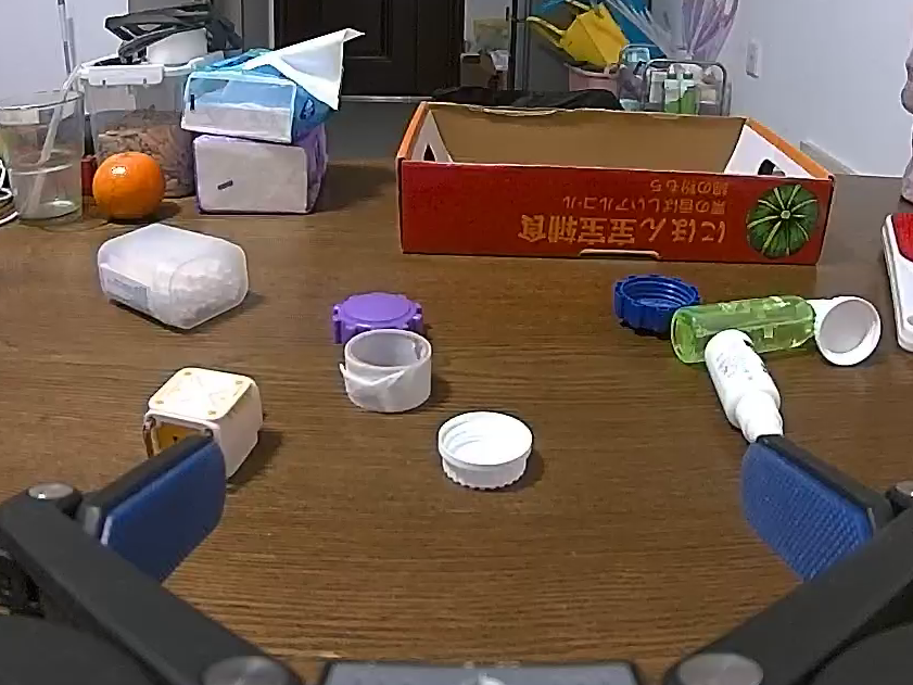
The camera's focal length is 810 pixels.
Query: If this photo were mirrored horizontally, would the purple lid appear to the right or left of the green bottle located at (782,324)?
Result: right
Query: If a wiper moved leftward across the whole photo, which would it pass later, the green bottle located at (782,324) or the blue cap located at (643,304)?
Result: the blue cap
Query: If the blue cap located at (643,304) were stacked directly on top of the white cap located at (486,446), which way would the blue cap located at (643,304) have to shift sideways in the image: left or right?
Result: left
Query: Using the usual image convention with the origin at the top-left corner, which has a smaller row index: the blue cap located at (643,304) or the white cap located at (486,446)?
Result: the blue cap
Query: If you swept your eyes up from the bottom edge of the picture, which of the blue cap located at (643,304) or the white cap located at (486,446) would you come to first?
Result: the white cap
